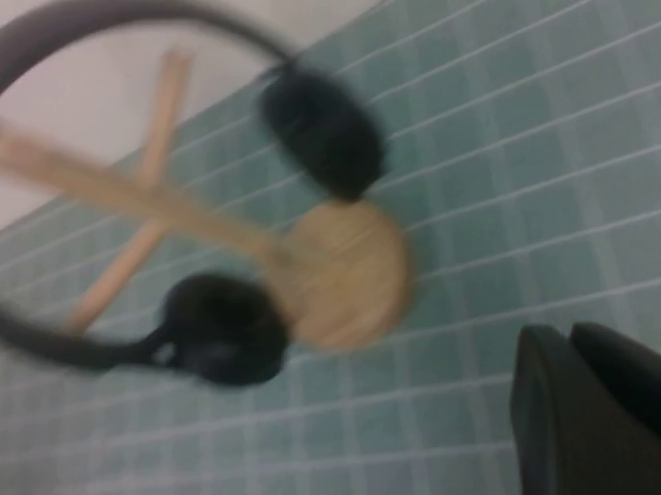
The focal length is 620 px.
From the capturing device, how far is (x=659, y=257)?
0.29m

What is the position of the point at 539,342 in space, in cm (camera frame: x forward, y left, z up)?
(10.5, -3.7, -1.5)

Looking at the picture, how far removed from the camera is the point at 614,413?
0.09 metres

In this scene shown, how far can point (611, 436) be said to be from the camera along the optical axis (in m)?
0.08

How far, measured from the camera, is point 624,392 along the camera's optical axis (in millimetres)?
89

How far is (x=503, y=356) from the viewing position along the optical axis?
329 mm

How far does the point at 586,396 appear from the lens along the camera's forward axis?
0.09m

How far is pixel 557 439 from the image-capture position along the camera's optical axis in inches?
3.05

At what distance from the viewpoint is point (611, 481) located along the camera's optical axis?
0.07 metres

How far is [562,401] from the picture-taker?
8.6cm

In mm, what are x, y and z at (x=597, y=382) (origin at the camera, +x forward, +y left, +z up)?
(92, -40, -19)
